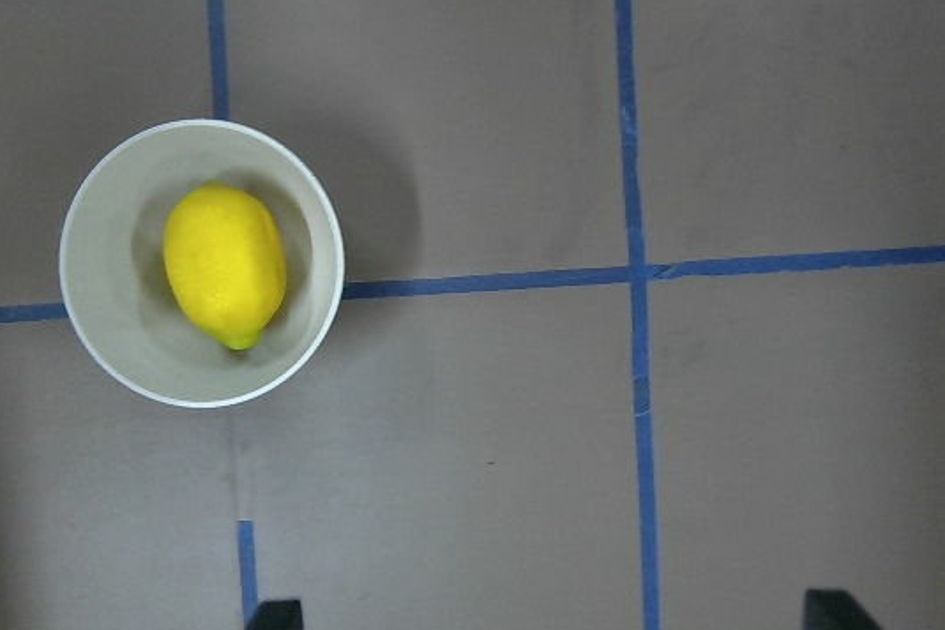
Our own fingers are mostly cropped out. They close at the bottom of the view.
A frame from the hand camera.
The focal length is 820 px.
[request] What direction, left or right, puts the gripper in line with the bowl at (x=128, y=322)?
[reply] left
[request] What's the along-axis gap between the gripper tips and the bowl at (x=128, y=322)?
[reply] 31.0 centimeters
